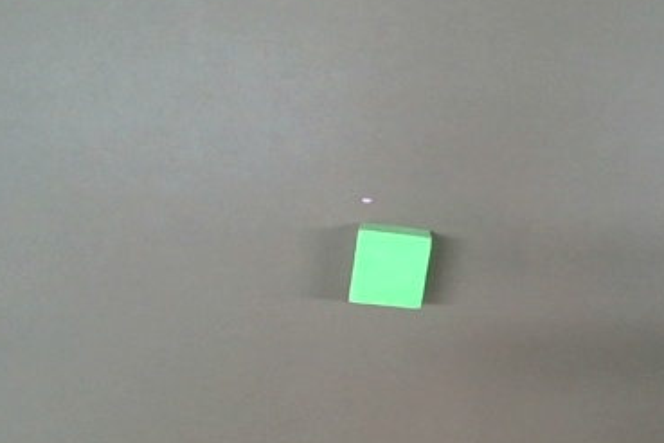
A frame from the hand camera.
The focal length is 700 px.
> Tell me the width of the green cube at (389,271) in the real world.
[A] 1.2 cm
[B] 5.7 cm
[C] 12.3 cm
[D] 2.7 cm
B
